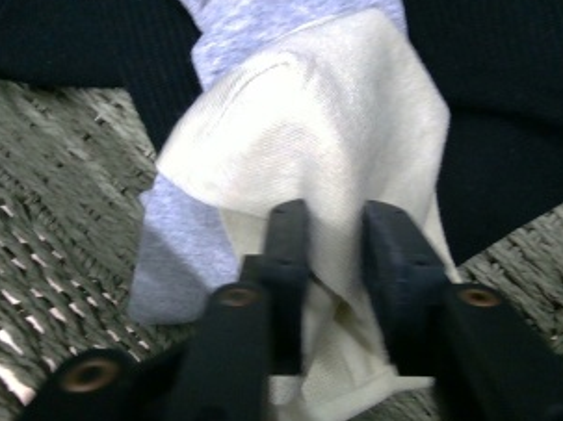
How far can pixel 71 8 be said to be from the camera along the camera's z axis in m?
0.150

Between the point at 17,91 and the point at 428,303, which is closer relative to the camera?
the point at 428,303

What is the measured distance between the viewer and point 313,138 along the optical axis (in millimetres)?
92

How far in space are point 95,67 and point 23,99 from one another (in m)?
0.039

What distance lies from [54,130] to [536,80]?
0.185 meters

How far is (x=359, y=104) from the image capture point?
95 mm

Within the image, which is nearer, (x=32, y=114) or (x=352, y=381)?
(x=352, y=381)

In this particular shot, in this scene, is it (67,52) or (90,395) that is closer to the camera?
(90,395)

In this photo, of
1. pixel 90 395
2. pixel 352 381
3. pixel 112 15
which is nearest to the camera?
pixel 90 395

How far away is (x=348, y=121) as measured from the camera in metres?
0.093

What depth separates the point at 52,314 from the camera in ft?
0.444

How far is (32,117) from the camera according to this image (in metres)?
0.168

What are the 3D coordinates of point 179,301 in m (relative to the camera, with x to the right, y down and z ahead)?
(-0.036, 0.033, 0.146)

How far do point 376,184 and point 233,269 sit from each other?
0.064m

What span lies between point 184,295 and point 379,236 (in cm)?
8.6

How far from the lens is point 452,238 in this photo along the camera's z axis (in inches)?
5.92

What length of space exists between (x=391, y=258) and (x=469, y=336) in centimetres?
2.1

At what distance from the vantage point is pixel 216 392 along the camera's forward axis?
0.051 m

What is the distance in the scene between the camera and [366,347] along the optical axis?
0.386 ft

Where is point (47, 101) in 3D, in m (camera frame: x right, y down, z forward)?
(-0.095, -0.045, 0.167)

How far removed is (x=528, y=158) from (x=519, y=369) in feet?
0.381

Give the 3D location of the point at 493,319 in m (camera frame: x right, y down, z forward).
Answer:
(0.034, 0.017, 0.063)

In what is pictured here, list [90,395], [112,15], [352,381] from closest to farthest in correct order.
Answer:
[90,395]
[352,381]
[112,15]
